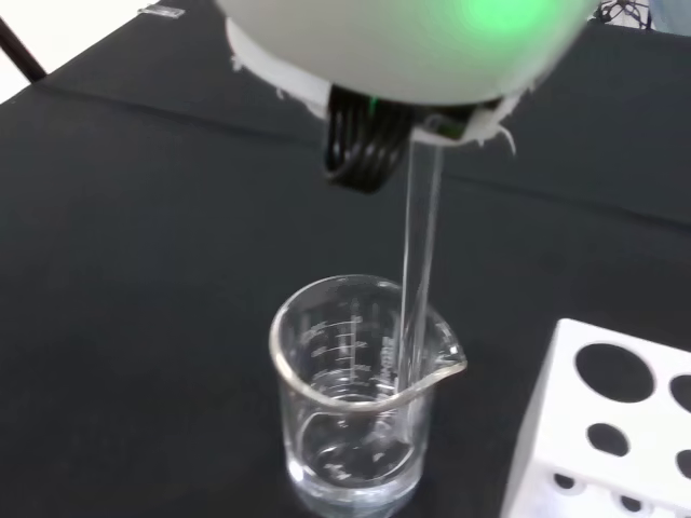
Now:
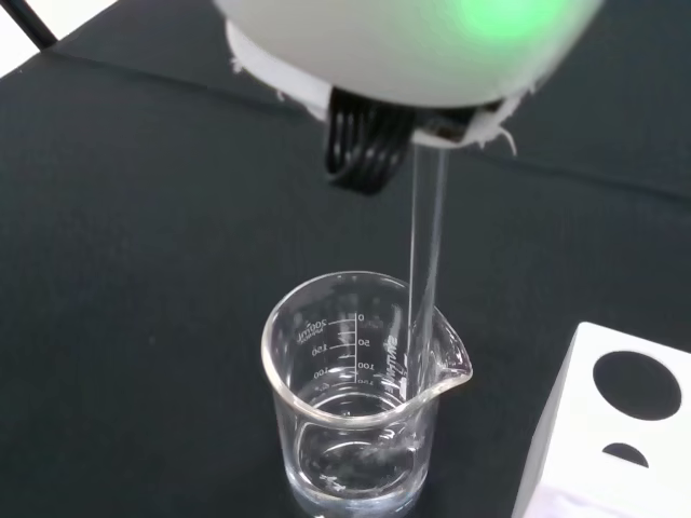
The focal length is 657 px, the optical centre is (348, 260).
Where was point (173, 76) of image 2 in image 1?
[164, 106]
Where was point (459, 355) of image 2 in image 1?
[453, 348]
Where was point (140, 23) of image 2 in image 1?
[131, 57]
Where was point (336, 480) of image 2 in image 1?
[341, 468]
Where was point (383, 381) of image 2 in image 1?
[379, 383]
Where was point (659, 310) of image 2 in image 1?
[631, 316]
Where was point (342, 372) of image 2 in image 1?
[340, 375]
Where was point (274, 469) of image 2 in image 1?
[276, 469]
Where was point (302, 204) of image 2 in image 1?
[294, 224]
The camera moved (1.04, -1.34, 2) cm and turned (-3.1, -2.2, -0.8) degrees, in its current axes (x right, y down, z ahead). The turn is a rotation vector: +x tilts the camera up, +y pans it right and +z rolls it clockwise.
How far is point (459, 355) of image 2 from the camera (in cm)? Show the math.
Same point in image 1: (453, 348)
Lens distortion: small
Without the rotation = (453, 348) rotated by (3.1, 2.2, 0.8) degrees = (477, 314)
Disparity in y = 314 − 355 = -41 px
Pixels from centre = 314 − 260 = 54 px
Depth = (focal length × move down − pixels from centre × move ahead) / disparity = (657 × (-1.34) − 54 × 2) / (-41) = (-880.38 − 108) / (-41) = -988.38 / (-41) = 24.1 cm
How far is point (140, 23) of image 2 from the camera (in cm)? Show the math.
Same point in image 1: (131, 57)
Lens distortion: small
Without the rotation = (131, 57) rotated by (3.1, 2.2, 0.8) degrees = (158, 17)
Disparity in x = 158 − 140 = 18 px
Pixels from centre = 158 − 348 = -190 px
Depth = (focal length × move right − pixels from centre × move ahead) / disparity = (657 × 1.04 − (-190) × 2) / 18 = (683.28 − (-380)) / 18 = 1063.28 / 18 = 59.1 cm
